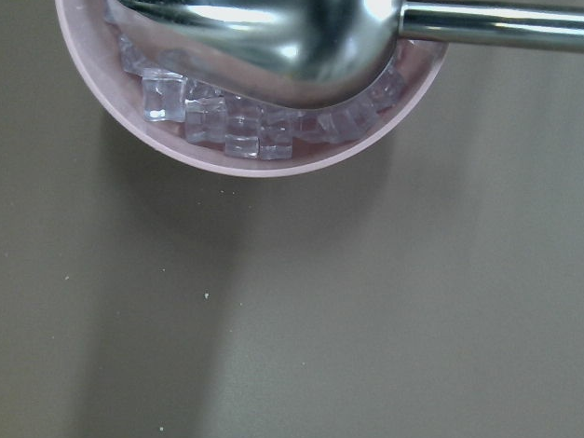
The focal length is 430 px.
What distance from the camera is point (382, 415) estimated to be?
0.309 meters

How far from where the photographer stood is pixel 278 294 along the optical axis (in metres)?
0.308

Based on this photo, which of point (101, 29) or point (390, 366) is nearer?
point (101, 29)

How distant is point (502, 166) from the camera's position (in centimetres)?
31.0

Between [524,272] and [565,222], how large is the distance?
47 millimetres

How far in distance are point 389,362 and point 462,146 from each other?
0.163 metres

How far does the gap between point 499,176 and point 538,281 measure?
0.081 meters

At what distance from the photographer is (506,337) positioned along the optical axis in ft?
1.017

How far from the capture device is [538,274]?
0.310 m

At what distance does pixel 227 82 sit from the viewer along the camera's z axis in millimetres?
227

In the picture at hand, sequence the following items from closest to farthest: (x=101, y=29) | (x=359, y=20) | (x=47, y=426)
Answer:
(x=359, y=20), (x=101, y=29), (x=47, y=426)

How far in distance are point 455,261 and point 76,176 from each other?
10.90 inches

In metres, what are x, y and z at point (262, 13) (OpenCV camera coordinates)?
(-0.014, -0.096, 0.202)

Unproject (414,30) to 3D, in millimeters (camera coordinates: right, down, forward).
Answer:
(57, -88, 201)

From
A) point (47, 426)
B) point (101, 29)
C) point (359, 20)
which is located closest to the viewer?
point (359, 20)

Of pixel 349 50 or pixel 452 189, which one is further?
pixel 452 189

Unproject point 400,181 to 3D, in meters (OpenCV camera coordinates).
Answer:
(0.078, -0.027, 0.309)

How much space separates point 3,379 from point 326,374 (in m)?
0.229

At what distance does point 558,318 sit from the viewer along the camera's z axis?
31.1cm

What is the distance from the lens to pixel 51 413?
30.5 cm

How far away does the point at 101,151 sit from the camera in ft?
1.003

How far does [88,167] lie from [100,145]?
0.017 metres

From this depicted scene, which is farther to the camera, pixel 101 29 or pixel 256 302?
pixel 256 302
